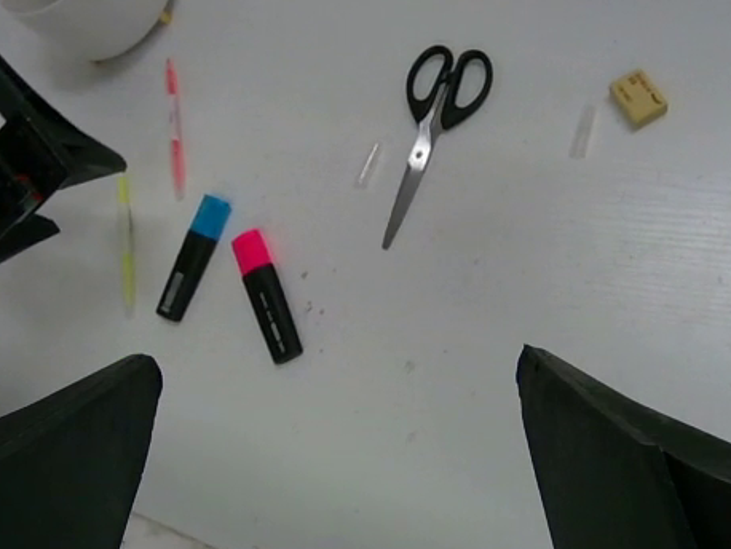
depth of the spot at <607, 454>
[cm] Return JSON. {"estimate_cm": 9.7}
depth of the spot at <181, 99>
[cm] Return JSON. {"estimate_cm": 56.7}
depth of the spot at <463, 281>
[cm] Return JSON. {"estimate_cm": 42.5}
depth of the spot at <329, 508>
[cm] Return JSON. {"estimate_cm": 41.9}
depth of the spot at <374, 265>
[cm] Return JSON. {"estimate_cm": 45.3}
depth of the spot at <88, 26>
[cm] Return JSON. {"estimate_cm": 54.8}
